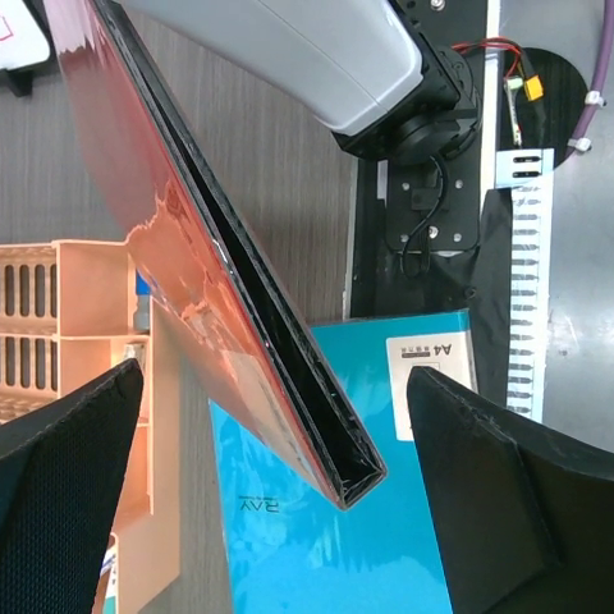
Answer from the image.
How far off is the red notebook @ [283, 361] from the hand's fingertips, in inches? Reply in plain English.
Straight-line range from the fingertips to the red notebook @ [283, 361]: 0.4 in.

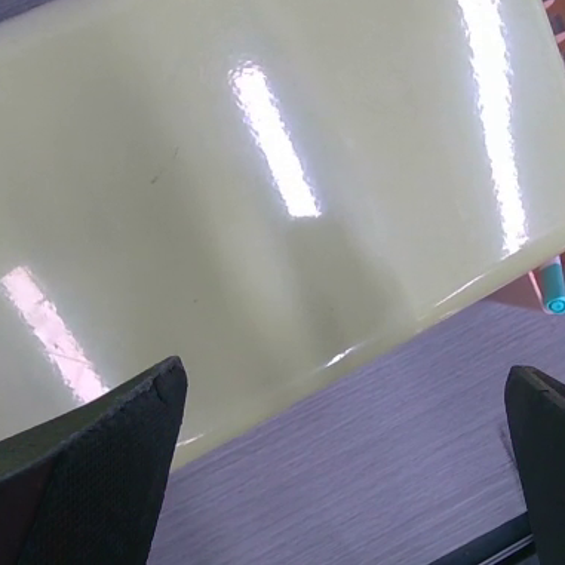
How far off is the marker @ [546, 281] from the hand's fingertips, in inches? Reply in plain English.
Straight-line range from the fingertips to the marker @ [546, 281]: 8.0 in.

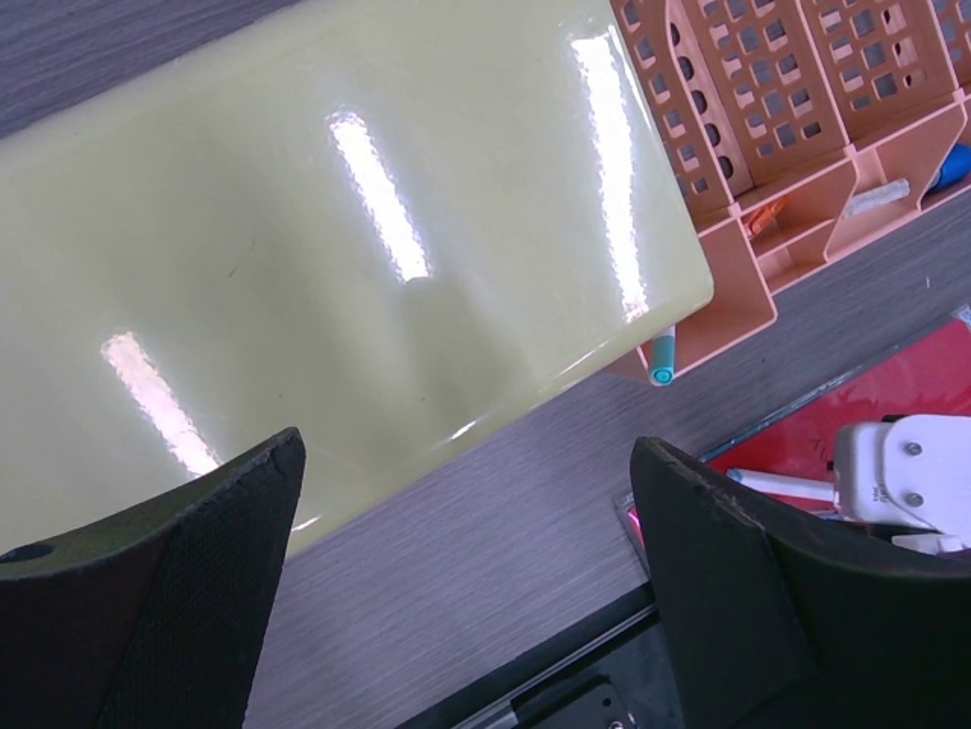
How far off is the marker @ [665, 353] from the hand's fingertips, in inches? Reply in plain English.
Straight-line range from the fingertips to the marker @ [665, 353]: 7.8 in.

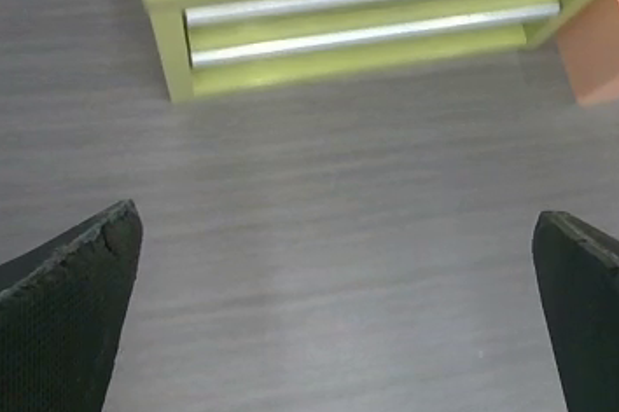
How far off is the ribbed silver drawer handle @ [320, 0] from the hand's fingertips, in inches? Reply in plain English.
Straight-line range from the fingertips to the ribbed silver drawer handle @ [320, 0]: 8.5 in.

